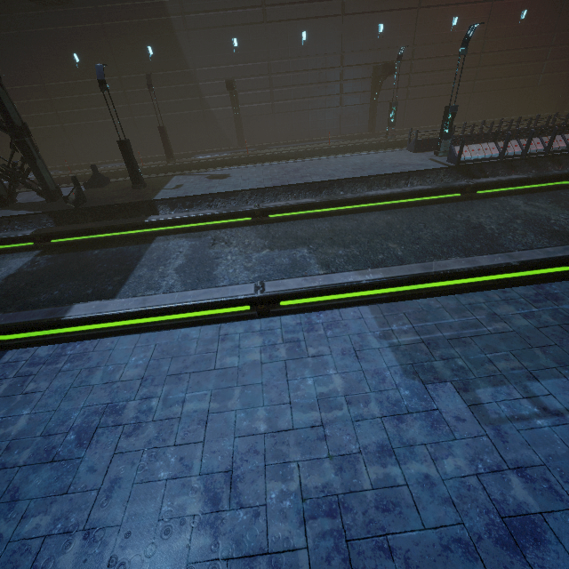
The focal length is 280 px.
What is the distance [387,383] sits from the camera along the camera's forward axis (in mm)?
4469

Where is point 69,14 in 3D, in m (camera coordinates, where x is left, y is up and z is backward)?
(15.49, 19.47, -20.53)

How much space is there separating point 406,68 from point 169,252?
25.9 meters

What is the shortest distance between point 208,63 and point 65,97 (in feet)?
39.3

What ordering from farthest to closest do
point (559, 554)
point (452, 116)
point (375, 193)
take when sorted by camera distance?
point (452, 116), point (375, 193), point (559, 554)

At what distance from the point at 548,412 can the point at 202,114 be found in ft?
93.8

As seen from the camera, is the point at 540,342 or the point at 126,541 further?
the point at 540,342

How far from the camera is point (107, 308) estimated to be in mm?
7418

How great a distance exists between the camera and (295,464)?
3617 millimetres

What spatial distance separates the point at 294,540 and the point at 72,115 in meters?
32.2

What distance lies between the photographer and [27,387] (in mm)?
5016

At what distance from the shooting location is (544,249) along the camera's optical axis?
7.97 m

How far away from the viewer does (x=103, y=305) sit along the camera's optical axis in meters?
7.53

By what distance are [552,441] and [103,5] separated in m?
32.2

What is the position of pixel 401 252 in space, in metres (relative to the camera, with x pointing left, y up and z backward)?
(-4.08, 1.10, -9.92)

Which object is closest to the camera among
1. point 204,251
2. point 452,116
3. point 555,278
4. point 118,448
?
point 118,448

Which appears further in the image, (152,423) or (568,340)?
(568,340)

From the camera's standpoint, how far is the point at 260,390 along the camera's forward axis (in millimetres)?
4555

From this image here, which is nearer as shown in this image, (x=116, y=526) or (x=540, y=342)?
(x=116, y=526)

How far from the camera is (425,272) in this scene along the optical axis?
753cm

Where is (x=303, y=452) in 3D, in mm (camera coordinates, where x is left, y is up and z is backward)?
(-250, -2206, -3725)

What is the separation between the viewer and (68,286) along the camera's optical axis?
9.94 m

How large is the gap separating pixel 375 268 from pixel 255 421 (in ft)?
17.5
